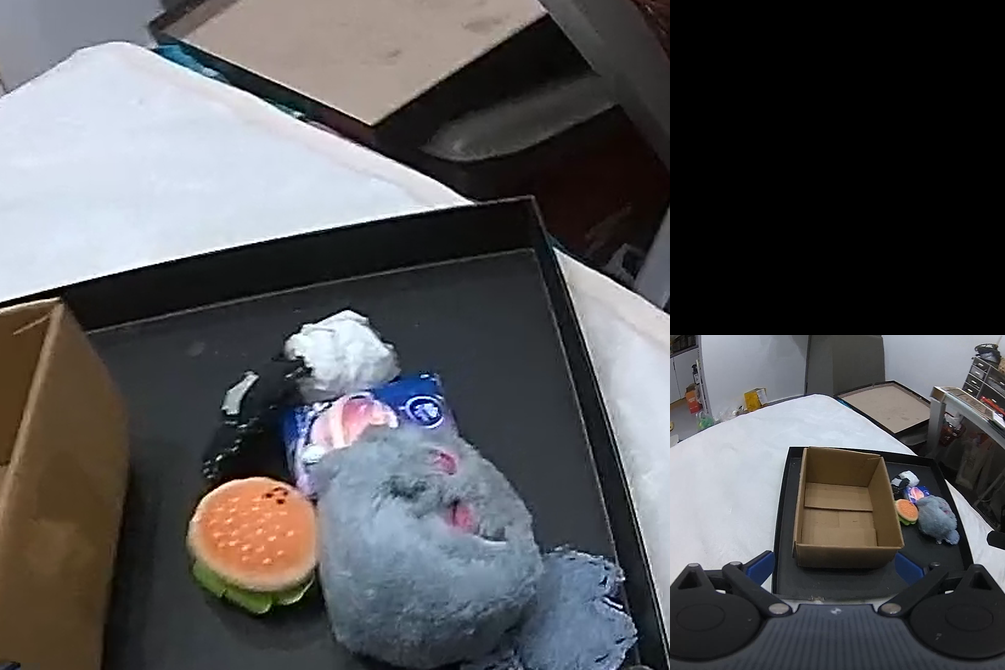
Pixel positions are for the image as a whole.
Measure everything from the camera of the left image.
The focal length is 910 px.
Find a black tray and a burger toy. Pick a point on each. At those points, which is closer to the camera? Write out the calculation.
Black tray: pixel (497, 350), depth ~ 40.8 cm
Burger toy: pixel (253, 542), depth ~ 34.0 cm
Comparison: 34.0 < 40.8
Answer: burger toy
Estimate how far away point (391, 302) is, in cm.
44.1
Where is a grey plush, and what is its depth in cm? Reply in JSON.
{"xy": [421, 565], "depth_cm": 28.1}
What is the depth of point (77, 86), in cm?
72.3
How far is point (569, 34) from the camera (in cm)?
51.5
